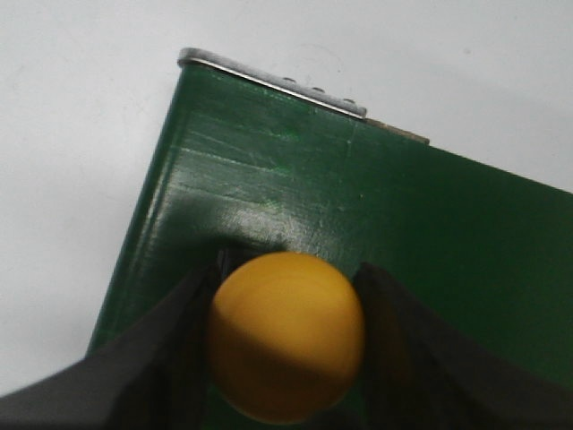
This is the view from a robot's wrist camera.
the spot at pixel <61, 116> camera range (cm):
23.0
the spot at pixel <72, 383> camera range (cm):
6.7
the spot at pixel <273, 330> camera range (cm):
10.5
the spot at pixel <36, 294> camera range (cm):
22.3
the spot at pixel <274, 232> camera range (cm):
18.1
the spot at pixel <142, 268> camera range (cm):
17.0
